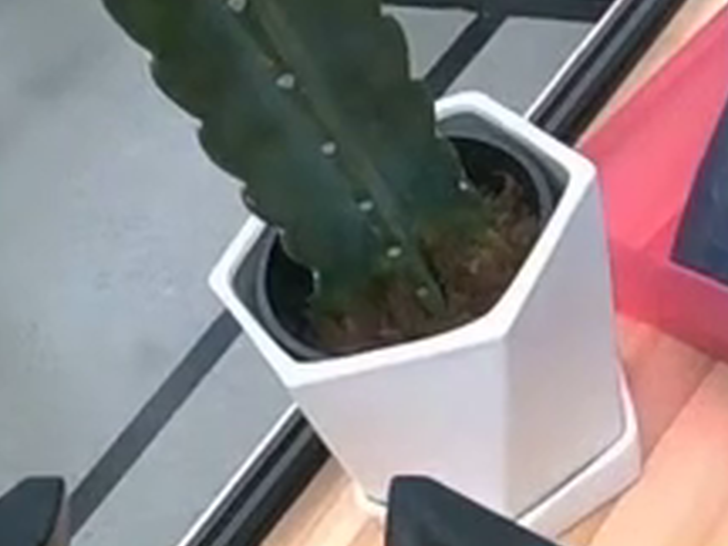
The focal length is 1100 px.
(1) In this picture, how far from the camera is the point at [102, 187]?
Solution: 251.0 centimetres or so.
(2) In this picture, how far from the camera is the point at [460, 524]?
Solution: 9.5 centimetres or so.
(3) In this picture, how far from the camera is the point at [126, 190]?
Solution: 245.8 centimetres or so.
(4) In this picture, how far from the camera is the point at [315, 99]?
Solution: 32.7 centimetres or so.
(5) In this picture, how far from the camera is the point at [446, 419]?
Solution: 39.8 centimetres or so.
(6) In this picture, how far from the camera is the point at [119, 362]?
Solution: 205.3 centimetres or so.
